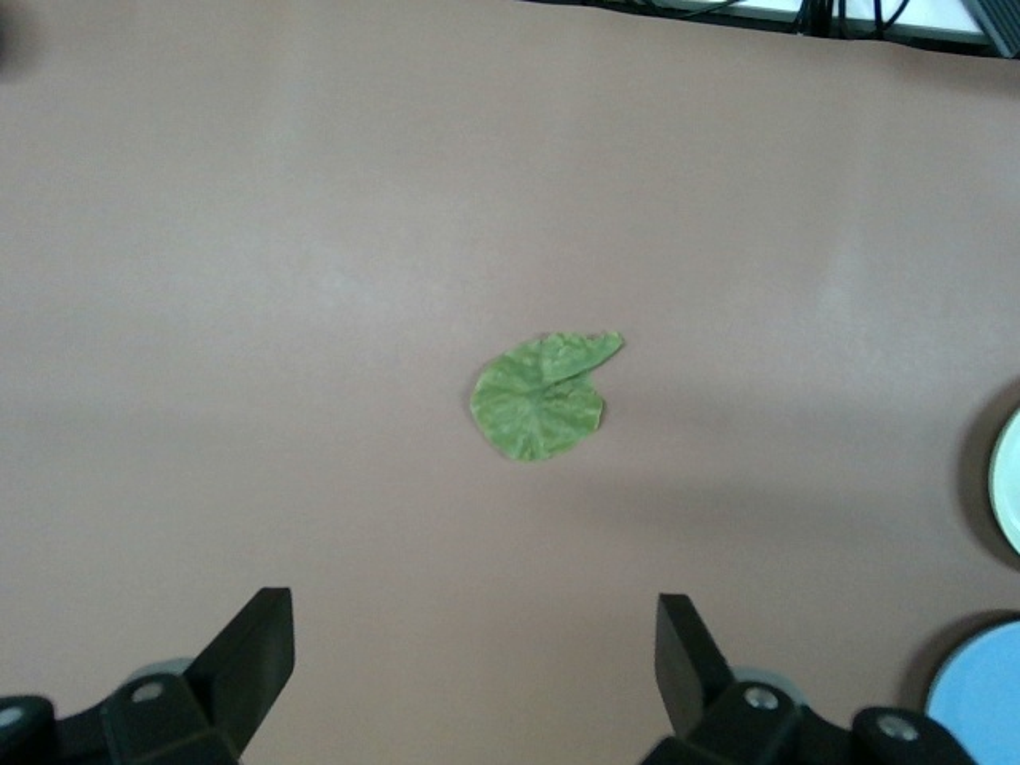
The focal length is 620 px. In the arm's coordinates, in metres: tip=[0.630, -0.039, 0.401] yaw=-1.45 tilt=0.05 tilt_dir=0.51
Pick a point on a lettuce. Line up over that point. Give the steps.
Lettuce: pixel (542, 400)
Where the gripper would land: (513, 439)
Gap right in the picture ≈ 0.026 m
Gap up in the picture ≈ 0.035 m
Picture right, in the arm's axes = (cos(yaw), sin(yaw)) = (cos(-1.45), sin(-1.45)) = (0.121, -0.993)
Picture up, in the arm's axes = (-sin(yaw), cos(yaw)) = (0.993, 0.121)
Move = gap right × picture right + gap up × picture up = 0.026 × (0.121, -0.993) + 0.035 × (0.993, 0.121) = (0.038, -0.022) m
New position = tip + move = (0.630, -0.039) + (0.038, -0.022) = (0.668, -0.061) m
Length of the move = √(0.038² + (-0.022)²) = 0.044 m
Lined up already (within 0.02 m)? 0.044 ≥ 0.02, so no
